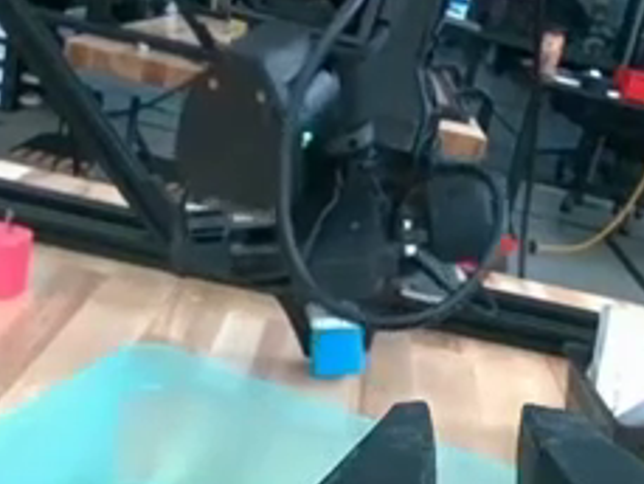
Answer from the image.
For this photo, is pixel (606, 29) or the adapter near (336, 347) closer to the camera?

The adapter near (336, 347).

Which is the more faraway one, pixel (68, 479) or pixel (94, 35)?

Pixel (94, 35).

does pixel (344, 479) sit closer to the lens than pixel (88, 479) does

Yes.

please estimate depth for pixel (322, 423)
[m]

Approximately 0.401 meters.

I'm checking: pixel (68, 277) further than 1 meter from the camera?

No.

